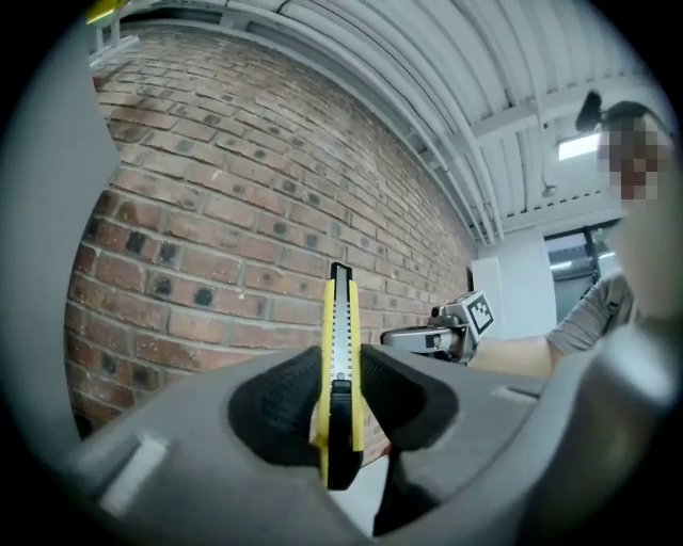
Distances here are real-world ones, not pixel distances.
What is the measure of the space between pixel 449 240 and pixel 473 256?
1.195 meters

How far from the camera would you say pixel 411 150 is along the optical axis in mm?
1020

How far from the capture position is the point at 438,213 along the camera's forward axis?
3.544 ft

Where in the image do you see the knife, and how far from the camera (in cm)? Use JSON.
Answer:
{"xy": [338, 353], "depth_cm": 11.3}

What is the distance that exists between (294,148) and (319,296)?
0.436 meters

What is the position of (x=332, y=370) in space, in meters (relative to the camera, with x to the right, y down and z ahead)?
(-0.007, 0.073, 0.107)

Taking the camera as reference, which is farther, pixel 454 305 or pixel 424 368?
pixel 454 305

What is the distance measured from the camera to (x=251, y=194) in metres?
0.318

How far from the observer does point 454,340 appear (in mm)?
214

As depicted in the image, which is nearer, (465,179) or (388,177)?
(388,177)

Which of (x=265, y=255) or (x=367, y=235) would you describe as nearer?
(x=265, y=255)

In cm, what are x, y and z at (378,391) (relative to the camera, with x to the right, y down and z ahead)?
(2.4, 8.0, 9.1)

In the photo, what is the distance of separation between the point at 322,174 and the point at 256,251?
0.314 m

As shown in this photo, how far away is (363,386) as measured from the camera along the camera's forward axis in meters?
0.105

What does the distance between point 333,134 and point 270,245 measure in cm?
51.6

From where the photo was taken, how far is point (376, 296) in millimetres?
516

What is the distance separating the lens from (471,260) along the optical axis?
1.698m

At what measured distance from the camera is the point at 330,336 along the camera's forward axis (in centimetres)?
11.7
